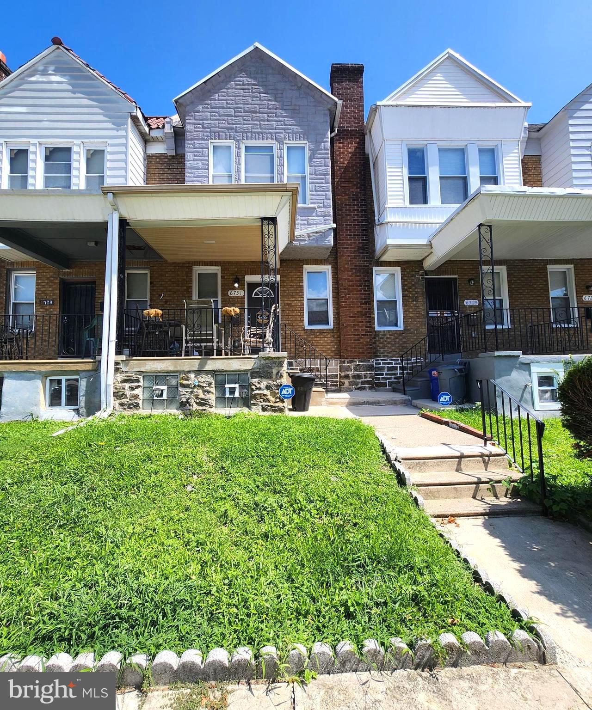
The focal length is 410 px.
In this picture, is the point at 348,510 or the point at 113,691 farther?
the point at 348,510

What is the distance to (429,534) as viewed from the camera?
12.0 feet

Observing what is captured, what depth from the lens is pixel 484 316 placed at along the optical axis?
346 inches

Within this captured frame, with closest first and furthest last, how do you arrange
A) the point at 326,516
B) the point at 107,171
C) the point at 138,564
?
the point at 138,564 < the point at 326,516 < the point at 107,171

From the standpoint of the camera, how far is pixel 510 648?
8.18 feet

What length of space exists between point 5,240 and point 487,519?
422 inches

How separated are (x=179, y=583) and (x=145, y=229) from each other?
796cm

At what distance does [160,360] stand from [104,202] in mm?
3368

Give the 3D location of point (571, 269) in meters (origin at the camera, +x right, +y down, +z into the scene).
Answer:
(8.45, -2.63, 12.45)

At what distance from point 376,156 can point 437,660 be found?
12340 mm

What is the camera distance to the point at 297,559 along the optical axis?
10.6 feet

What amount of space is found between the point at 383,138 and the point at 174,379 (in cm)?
890

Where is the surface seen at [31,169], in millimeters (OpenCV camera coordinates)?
(-7012, -4926, 10781)

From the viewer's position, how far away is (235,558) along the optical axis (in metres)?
3.21

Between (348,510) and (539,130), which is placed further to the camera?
(539,130)

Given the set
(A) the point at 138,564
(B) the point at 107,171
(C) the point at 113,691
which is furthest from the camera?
(B) the point at 107,171

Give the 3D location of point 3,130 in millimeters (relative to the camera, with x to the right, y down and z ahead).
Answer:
(-7822, -6026, 10883)

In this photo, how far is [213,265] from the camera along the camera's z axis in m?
11.8

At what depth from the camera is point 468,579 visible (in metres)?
3.07

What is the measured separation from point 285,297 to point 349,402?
12.5 ft

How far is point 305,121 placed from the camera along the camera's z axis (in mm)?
11578

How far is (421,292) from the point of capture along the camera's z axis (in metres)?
12.2
